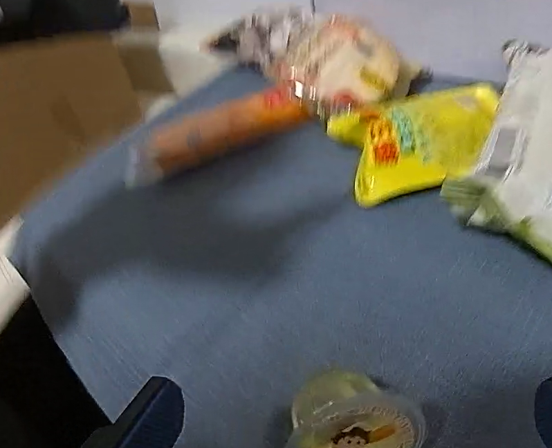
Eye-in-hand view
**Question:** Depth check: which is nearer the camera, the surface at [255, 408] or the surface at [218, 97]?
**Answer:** The surface at [255, 408].

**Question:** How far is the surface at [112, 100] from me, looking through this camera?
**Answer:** 0.894 meters.

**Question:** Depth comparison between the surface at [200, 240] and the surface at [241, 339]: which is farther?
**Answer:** The surface at [200, 240].

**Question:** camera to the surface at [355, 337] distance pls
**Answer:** 0.169 meters.

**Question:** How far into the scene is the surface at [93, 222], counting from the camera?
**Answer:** 0.281 meters.

